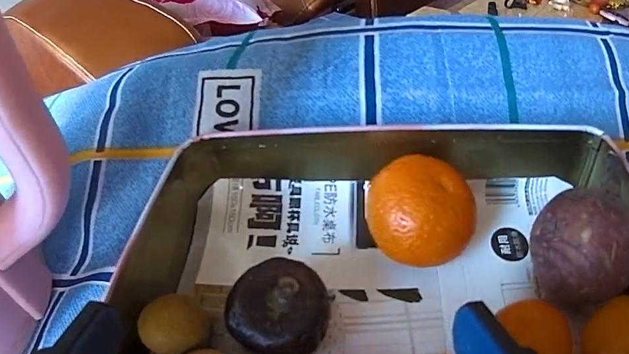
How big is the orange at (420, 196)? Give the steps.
True size ≈ 4.3 cm
Endpoints: (420, 154), (420, 266)
Size in pixels = 266 − 154 = 112 px
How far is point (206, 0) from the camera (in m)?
1.152
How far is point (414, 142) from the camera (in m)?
0.169
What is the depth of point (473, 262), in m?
0.159
